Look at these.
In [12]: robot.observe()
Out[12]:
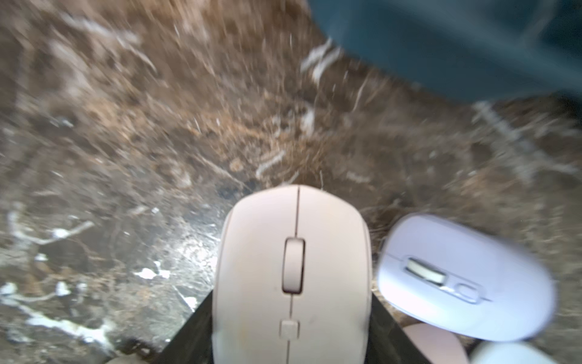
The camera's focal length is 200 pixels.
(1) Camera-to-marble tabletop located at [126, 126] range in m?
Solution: 0.131 m
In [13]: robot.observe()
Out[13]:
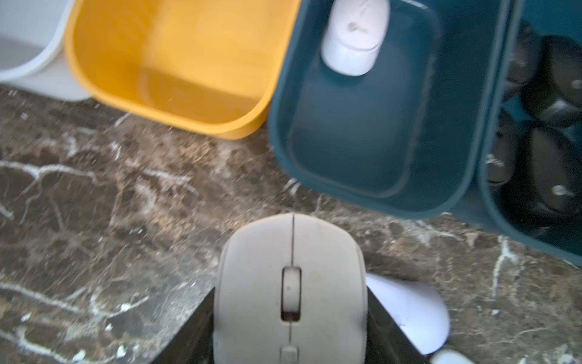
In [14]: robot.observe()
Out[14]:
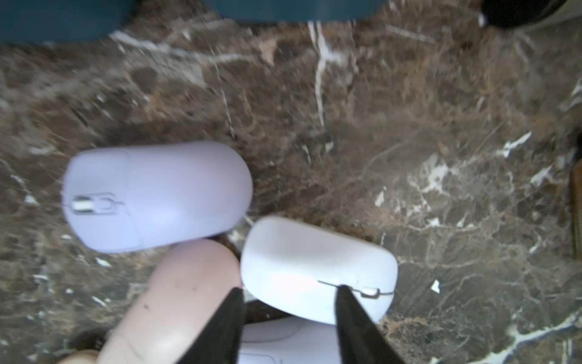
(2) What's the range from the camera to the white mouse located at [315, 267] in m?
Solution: 0.135 m
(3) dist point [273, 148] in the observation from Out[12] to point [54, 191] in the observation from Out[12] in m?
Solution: 0.149 m
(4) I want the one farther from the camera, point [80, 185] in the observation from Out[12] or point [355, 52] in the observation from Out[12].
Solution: point [80, 185] in the observation from Out[12]
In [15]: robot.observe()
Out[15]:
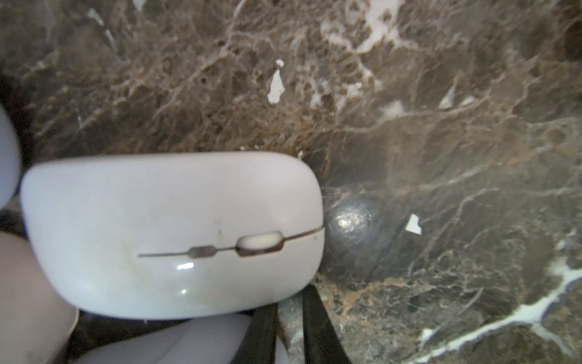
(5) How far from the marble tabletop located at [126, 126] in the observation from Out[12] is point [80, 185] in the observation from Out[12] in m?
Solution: 0.050 m
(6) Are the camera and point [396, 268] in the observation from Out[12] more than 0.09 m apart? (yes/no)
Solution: yes
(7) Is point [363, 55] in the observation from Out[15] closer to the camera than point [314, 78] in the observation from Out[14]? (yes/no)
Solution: yes
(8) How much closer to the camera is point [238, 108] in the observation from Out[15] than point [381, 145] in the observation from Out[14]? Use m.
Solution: 0.073 m
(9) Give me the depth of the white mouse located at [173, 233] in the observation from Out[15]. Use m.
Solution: 0.065 m
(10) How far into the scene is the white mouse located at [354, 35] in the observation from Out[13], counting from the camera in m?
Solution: 0.199 m
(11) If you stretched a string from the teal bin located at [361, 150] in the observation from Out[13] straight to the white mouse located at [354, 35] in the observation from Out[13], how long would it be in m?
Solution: 0.106 m
